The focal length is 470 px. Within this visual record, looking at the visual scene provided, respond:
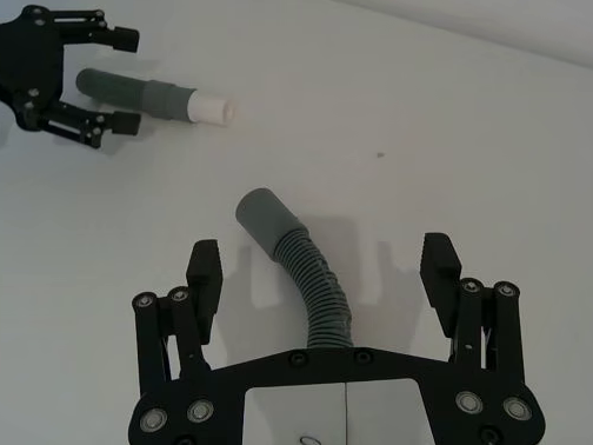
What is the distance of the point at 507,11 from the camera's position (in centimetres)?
36.6

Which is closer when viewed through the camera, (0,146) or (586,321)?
(586,321)

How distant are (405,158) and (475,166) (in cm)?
4.6

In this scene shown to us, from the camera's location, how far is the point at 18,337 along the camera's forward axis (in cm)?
28.6

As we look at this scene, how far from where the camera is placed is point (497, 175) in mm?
297

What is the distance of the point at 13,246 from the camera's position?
1.043 feet

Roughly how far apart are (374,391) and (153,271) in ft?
0.700

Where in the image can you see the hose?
(308, 267)

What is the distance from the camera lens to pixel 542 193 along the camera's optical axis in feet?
0.935

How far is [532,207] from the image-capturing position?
28.2 centimetres

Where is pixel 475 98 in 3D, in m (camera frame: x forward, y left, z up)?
(0.331, -0.130, 0.090)

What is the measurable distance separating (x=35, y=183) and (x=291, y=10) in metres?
0.257

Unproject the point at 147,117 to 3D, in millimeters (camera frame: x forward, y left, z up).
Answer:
(363, 117, 83)

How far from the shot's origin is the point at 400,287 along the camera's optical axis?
0.893ft

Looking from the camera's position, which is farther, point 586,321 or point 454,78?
point 454,78

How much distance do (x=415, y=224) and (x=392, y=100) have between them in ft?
0.346

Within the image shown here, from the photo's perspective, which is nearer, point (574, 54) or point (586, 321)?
point (586, 321)

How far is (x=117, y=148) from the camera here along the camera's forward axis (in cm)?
34.8
